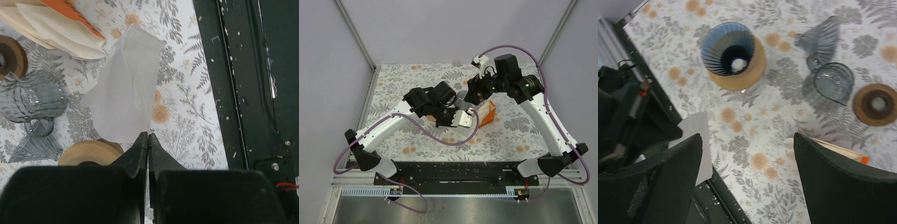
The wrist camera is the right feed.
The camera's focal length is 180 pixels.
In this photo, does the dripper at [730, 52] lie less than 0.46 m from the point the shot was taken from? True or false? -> true
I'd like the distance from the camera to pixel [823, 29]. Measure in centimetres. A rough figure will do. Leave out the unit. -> 40
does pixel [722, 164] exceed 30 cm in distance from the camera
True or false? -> true
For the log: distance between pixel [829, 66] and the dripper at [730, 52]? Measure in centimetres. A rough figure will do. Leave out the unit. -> 21
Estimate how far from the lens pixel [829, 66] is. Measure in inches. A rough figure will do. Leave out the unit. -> 15
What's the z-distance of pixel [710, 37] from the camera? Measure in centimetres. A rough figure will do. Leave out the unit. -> 32
